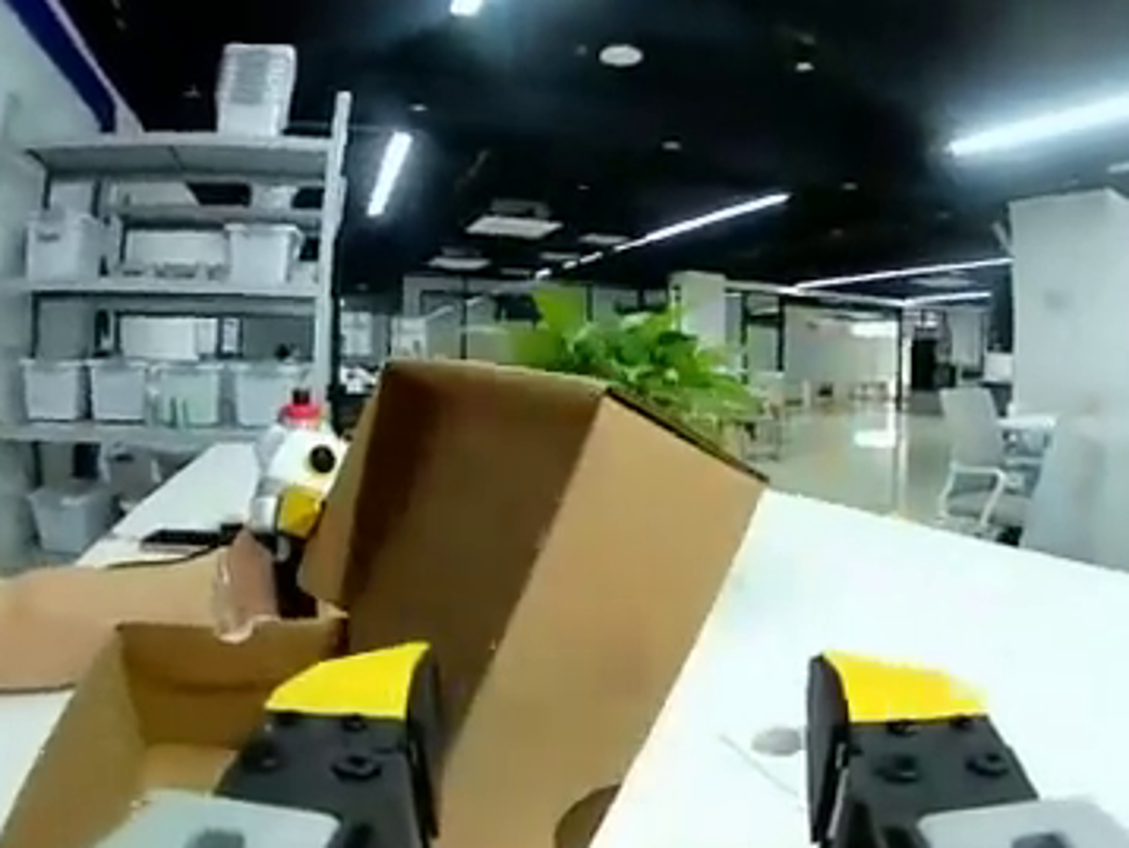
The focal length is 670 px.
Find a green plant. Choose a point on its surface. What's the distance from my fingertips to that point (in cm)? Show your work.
Where the fingertips would meet: at (655, 629), depth ≈ 12.8 cm
Green plant: at (648, 354), depth ≈ 77.3 cm
Ahead = object depth - fingertip depth = 77.3 - 12.8 = 64.5 cm
Right of the fingertips ≈ 4.4 cm
Down from the fingertips ≈ -6.1 cm
Straight-line distance = √(ahead² + right² + down²) = √(64.5² + 4.4² + (-6.1)²) = 64.9 cm
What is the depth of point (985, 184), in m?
4.446
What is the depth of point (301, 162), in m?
2.447
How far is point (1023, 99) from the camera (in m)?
3.118
